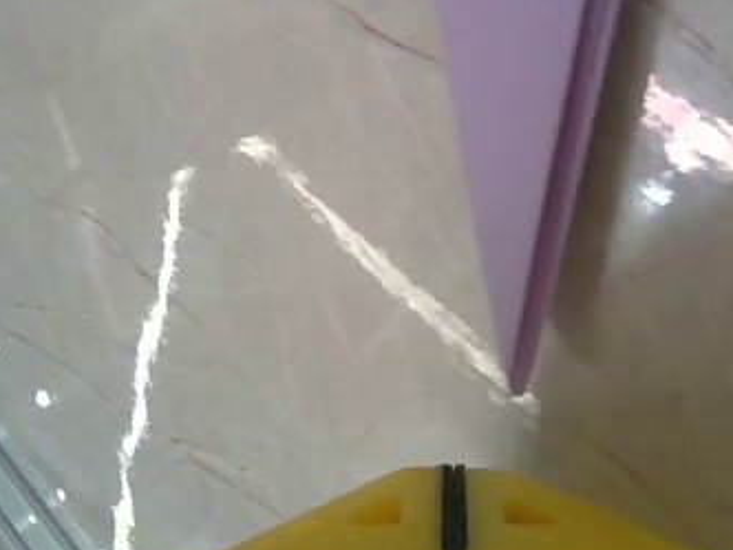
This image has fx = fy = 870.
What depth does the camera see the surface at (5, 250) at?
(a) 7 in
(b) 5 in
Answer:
a
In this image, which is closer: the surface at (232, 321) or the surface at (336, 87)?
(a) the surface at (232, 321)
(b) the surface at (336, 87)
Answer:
b
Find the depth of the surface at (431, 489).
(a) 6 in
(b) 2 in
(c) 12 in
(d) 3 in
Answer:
d
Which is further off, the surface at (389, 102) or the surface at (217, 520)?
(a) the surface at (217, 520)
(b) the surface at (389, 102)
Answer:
a
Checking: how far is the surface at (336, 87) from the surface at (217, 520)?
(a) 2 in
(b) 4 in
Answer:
b
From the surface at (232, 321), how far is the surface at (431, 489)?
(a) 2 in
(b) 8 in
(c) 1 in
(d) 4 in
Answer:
a
